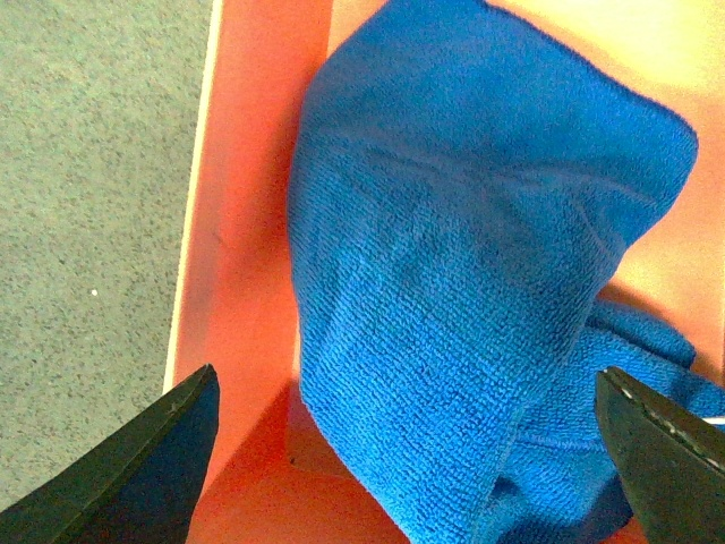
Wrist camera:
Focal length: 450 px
distance gripper fingertips→the blue towel seen at (x=476, y=273)? -> Roughly 2.7 inches.
